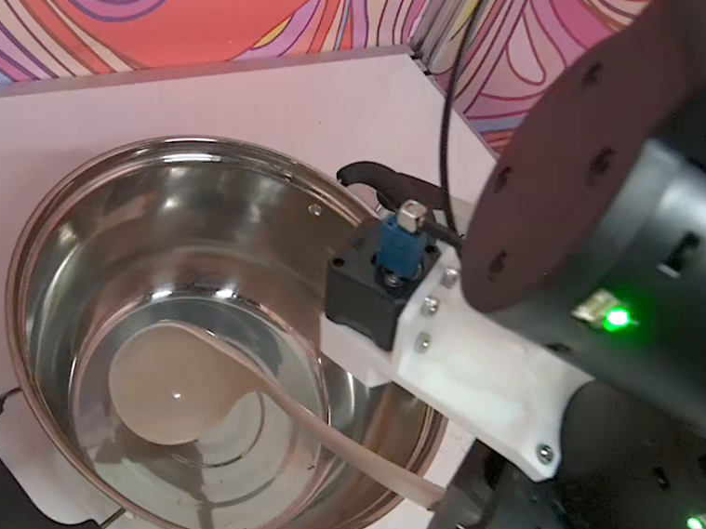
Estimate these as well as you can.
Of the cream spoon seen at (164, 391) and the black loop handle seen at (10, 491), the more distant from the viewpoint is the cream spoon.
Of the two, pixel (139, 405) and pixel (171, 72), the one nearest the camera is pixel (139, 405).
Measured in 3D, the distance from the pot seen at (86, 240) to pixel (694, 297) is 345 millimeters.
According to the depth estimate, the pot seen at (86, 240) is 373 millimeters from the camera.
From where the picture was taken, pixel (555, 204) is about 120 millimeters away.
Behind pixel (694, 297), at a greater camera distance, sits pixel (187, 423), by 277 millimeters.
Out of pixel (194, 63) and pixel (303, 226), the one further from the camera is pixel (194, 63).
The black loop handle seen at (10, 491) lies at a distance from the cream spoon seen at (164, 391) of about 130 millimeters.
